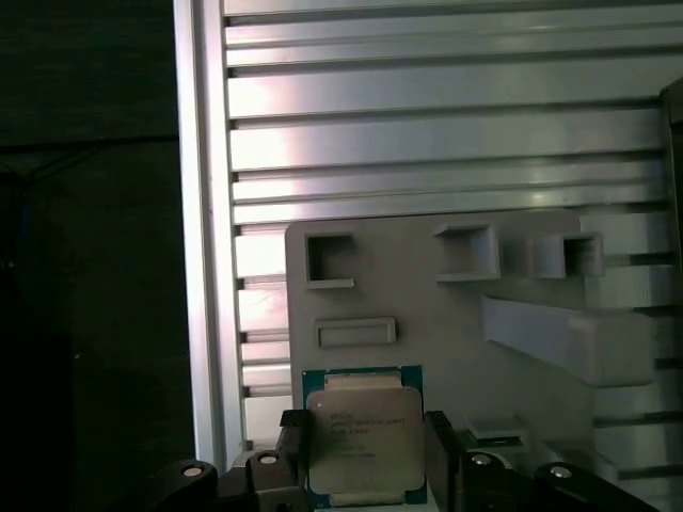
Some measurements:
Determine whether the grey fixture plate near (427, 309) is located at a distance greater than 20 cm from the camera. Yep.
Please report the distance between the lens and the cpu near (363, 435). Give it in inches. 6.0 in.
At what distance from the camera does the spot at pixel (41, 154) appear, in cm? 107.7 cm.
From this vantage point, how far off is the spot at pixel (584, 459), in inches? 11.3 in.
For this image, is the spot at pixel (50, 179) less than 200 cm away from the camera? Yep.
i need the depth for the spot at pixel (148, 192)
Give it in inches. 45.6 in.
